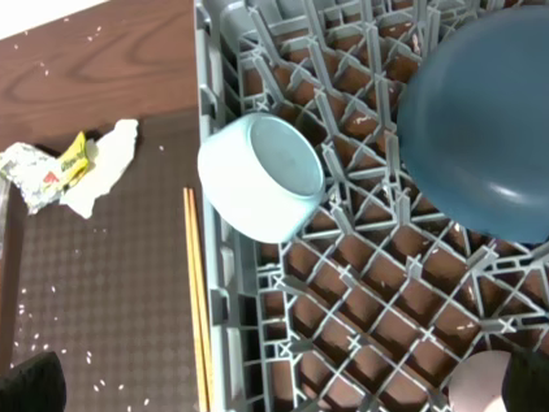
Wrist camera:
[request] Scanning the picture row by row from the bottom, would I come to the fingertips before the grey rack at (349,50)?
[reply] Yes.
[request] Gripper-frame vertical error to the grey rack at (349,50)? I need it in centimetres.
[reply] 6 cm up.
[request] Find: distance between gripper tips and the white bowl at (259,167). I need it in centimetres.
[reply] 25 cm.
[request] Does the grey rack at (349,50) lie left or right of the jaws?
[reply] Right.
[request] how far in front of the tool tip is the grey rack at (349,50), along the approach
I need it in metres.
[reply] 0.42 m.
